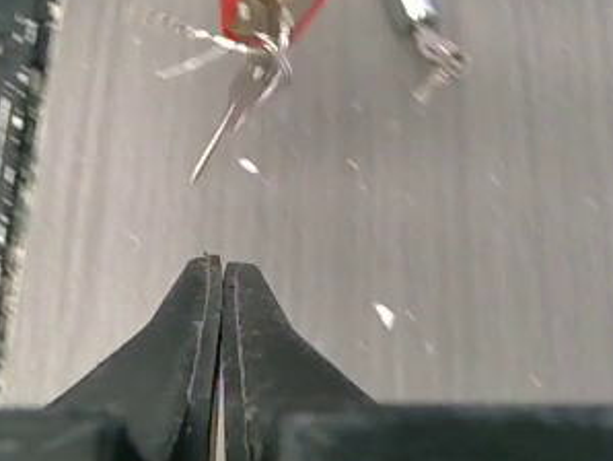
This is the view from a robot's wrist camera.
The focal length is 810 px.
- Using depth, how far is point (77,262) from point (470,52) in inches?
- 9.9 in
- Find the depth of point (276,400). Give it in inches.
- 3.3 in
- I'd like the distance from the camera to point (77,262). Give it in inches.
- 16.3 in
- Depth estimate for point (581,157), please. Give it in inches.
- 18.2 in
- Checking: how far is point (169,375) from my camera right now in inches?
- 3.6 in
